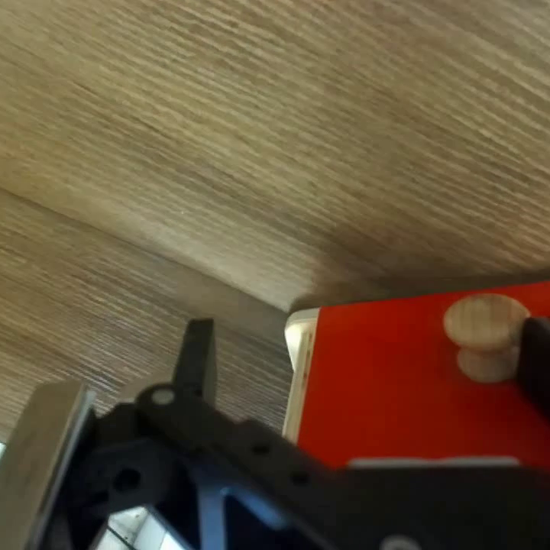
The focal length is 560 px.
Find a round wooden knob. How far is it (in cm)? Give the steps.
Location: (486, 325)
Edge pixels: (470, 378), (492, 293)
Span in the image = sqrt((492 - 470)**2 + (378 - 293)**2) = 88 px
Physical span ~ 2.8 cm
Depth = focal length * physical span / span in the image = 560 * 2.8 / 88 = 17.8 cm
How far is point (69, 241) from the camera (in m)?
0.244
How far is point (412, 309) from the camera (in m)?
0.214
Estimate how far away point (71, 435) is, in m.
0.101
